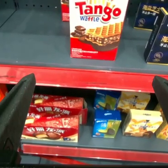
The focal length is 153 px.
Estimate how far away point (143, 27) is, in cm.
41.1
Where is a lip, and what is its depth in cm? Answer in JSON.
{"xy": [99, 77], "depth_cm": 29.0}
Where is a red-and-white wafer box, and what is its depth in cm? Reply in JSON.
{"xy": [96, 28], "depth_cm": 25.8}
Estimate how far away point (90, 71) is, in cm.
28.6
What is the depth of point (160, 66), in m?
0.306
